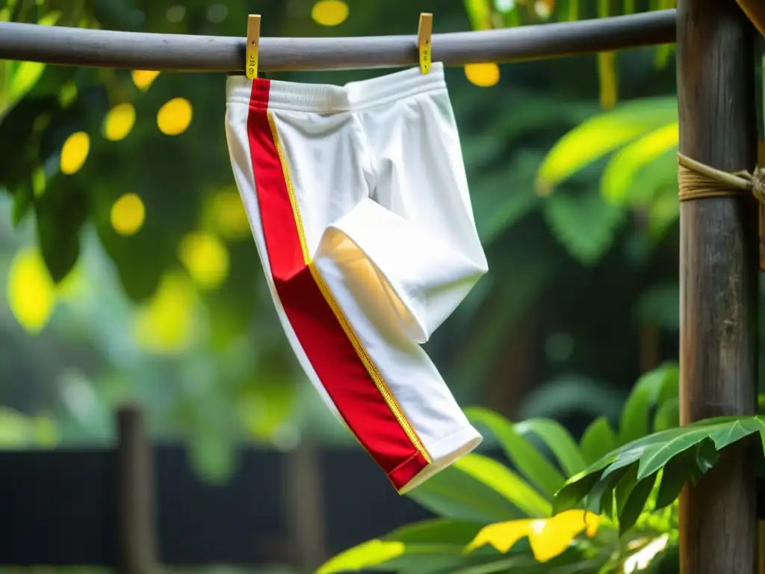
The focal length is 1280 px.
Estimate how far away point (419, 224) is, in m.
1.380
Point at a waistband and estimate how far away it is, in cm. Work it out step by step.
Location: (335, 93)
Edges: (227, 97), (444, 85)
Size in the image = √((444 - 227)² + (97 - 85)²) = 217 px
Actual size ≈ 23.5 cm
Depth = focal length · actual size / size in the image = 1280 · 23.5 / 217 = 138.6 cm
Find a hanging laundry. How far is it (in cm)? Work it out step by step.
Location: (363, 250)
Edges: (320, 84), (418, 482)
Size in the image = √((418 - 320)² + (482 - 84)²) = 410 px
Actual size ≈ 43.0 cm
Depth = focal length · actual size / size in the image = 1280 · 43.0 / 410 = 134.2 cm
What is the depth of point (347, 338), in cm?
132.6
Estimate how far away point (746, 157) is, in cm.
138.0
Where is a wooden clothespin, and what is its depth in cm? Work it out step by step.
Location: (252, 45)
Edges: (251, 78), (254, 13)
Size in the image = √((254 - 251)² + (78 - 13)²) = 65 px
Actual size ≈ 6.9 cm
Depth = focal length · actual size / size in the image = 1280 · 6.9 / 65 = 135.9 cm
